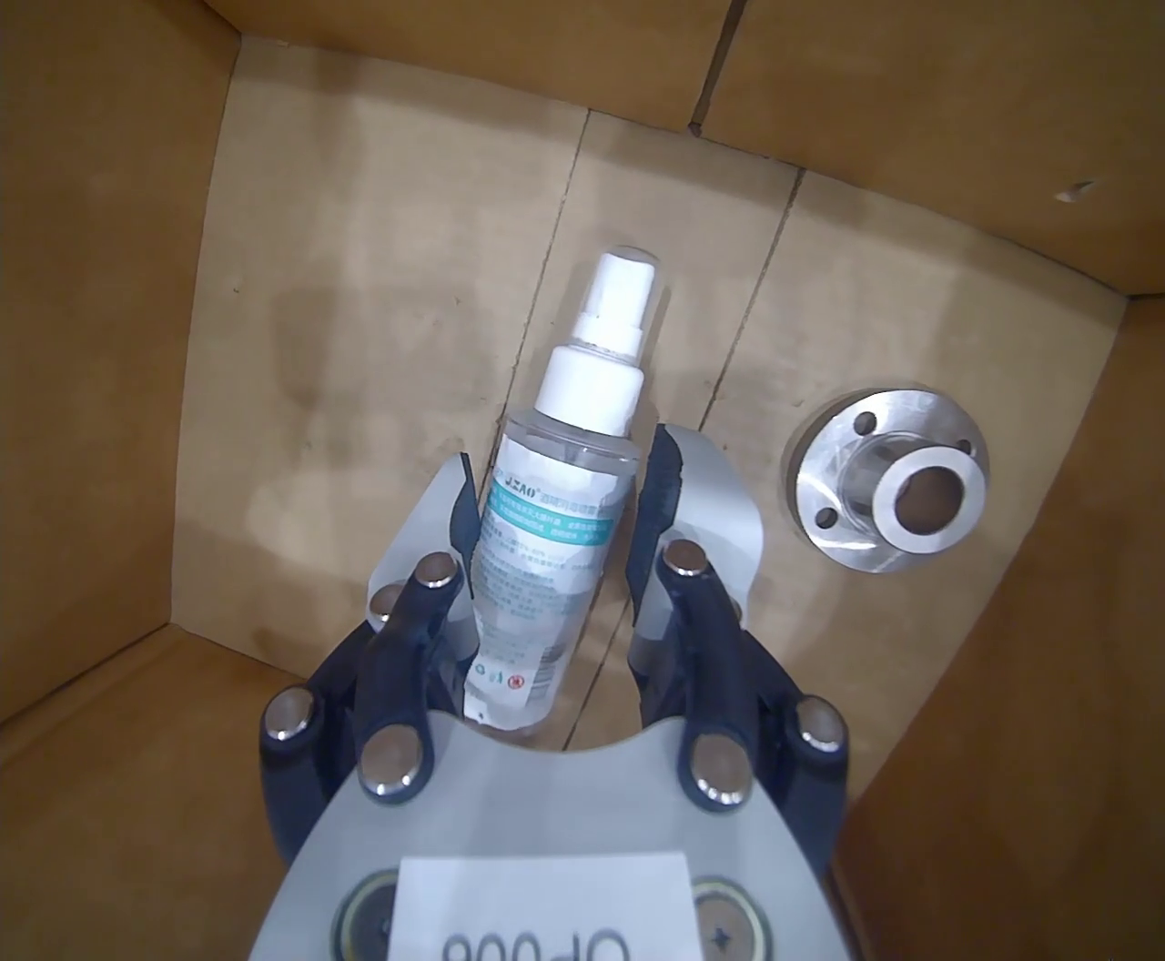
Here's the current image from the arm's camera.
Can the hand, opened 3 centimetres, get around the metal flange?
Answer:
no
How much distance separates the camera from the spray bottle, in centimetres?
Answer:
10.7
I'd like the distance from the camera to the metal flange. [centimetres]
Answer:
12.6
